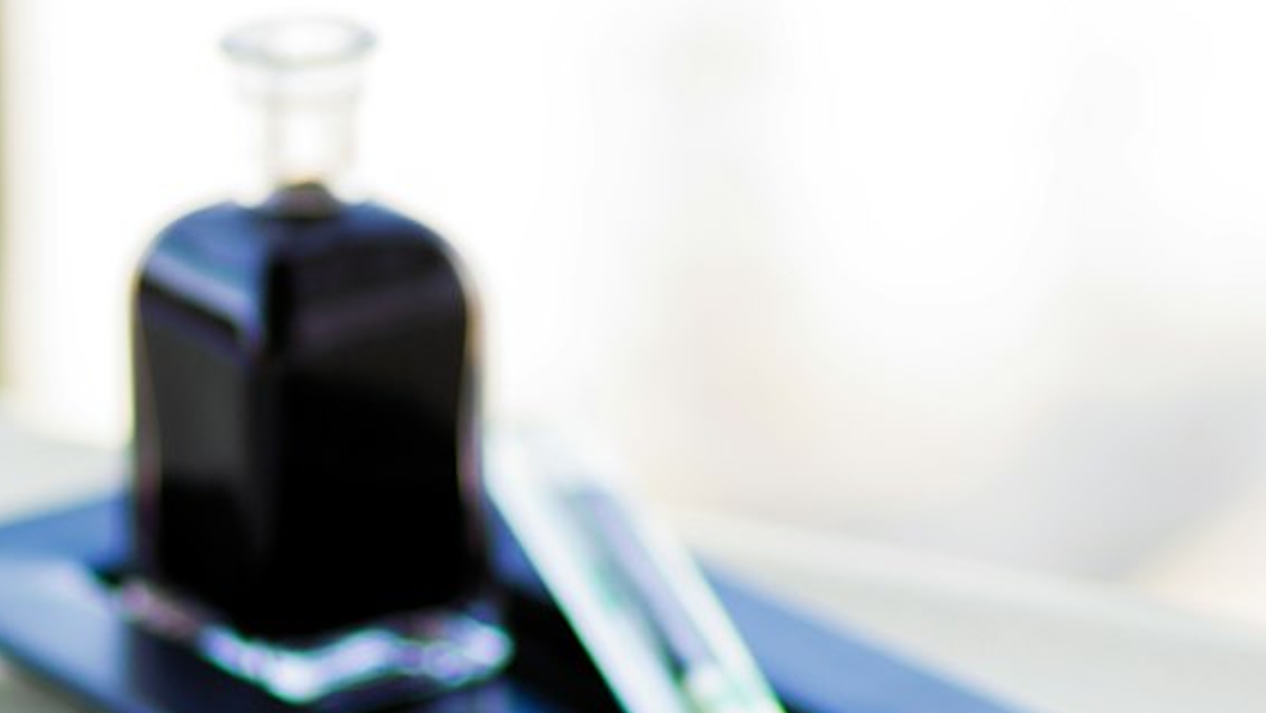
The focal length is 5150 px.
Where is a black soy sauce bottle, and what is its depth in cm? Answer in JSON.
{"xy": [305, 378], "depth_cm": 89.3}
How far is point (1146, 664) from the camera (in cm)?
96.0
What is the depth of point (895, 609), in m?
0.999
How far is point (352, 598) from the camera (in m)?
0.912
